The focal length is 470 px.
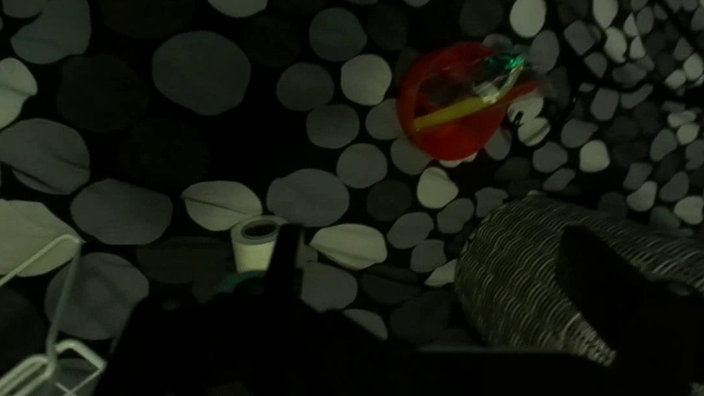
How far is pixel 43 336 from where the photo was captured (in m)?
0.49

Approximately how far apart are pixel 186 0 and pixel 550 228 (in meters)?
0.44

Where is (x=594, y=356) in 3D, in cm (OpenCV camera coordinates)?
(20.2, 13.2, 40.2)

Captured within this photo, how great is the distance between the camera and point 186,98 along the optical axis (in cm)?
44.7

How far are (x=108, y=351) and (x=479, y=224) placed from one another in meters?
0.45

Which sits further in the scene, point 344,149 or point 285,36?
point 344,149

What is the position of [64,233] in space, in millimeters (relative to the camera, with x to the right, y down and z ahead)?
(-284, 35, 463)

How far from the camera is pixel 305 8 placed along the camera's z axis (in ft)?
1.46

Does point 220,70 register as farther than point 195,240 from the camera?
No

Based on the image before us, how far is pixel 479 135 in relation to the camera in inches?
20.08

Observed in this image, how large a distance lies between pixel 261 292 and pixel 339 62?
38.8 centimetres

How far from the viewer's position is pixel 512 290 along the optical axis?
50.7 centimetres

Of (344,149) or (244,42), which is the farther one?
(344,149)

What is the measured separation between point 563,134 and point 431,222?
0.19 m

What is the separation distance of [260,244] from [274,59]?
0.598 ft

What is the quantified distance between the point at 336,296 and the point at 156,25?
0.35 m

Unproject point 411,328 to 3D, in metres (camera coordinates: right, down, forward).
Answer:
(0.077, 0.170, 0.624)

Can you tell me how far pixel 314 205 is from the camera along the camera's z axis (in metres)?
0.52

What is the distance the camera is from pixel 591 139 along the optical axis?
0.58 metres

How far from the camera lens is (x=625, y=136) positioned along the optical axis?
0.59 metres

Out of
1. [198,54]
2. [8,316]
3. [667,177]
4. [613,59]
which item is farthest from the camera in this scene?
[667,177]

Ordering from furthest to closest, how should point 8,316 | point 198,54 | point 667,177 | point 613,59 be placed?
point 667,177
point 613,59
point 8,316
point 198,54

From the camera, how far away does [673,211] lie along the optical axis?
2.185 feet
